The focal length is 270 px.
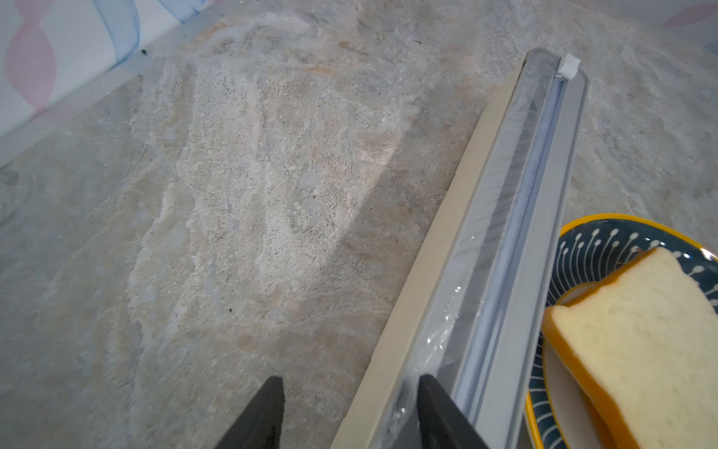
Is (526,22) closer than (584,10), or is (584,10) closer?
(526,22)

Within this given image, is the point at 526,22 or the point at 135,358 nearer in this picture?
the point at 135,358

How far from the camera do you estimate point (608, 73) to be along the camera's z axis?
335 millimetres

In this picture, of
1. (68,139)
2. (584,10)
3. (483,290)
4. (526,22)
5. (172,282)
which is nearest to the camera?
(483,290)

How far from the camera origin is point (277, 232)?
174mm

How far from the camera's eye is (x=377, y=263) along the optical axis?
179 millimetres

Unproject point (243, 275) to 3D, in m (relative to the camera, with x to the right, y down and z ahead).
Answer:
(-0.070, 0.029, 0.160)

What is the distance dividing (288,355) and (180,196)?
4.59 inches

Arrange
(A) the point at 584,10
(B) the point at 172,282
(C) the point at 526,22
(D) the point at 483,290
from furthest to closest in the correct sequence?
(A) the point at 584,10
(C) the point at 526,22
(B) the point at 172,282
(D) the point at 483,290

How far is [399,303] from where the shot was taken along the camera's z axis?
0.528 ft

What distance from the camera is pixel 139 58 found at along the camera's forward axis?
8.60 inches

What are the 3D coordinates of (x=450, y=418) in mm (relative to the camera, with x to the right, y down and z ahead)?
(25, 49, 71)

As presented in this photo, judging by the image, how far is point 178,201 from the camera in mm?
170

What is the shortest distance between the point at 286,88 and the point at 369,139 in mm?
81

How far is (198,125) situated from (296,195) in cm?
8.8

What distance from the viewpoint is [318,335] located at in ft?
0.507

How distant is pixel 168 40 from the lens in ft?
0.756

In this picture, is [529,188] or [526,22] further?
[526,22]

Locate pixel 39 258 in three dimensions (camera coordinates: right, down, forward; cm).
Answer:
(-17.6, 1.7, 14.2)

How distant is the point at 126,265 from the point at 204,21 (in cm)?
21.5

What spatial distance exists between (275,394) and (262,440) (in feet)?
0.042

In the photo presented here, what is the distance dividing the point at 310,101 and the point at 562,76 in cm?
18.5

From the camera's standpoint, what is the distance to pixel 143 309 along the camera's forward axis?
14.2 cm
